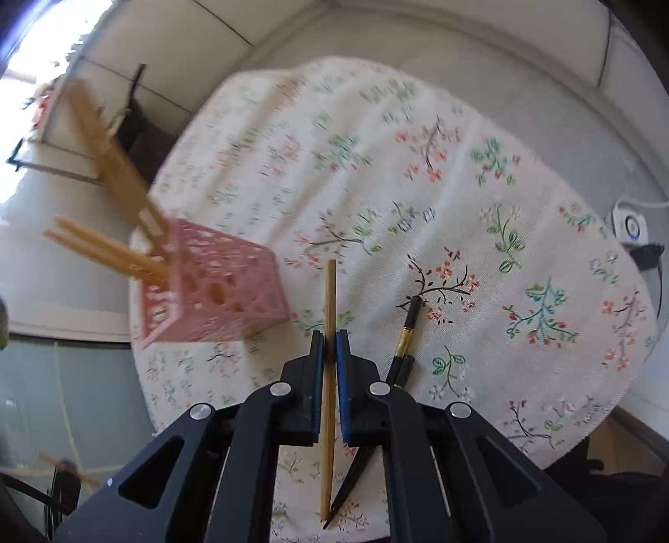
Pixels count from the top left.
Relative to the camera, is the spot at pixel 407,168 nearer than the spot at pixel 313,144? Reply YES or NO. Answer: YES
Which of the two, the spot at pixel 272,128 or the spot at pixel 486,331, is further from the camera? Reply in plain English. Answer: In this photo, of the spot at pixel 272,128 and the spot at pixel 486,331, the more distant one is the spot at pixel 272,128.
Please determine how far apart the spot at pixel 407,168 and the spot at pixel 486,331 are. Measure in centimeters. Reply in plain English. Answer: The spot at pixel 407,168 and the spot at pixel 486,331 sit about 12.8 centimetres from each other.
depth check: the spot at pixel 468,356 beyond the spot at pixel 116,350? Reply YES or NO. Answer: NO
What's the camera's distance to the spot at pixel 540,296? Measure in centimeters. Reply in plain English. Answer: From the viewpoint of this photo, the spot at pixel 540,296 is 12.1 centimetres away.
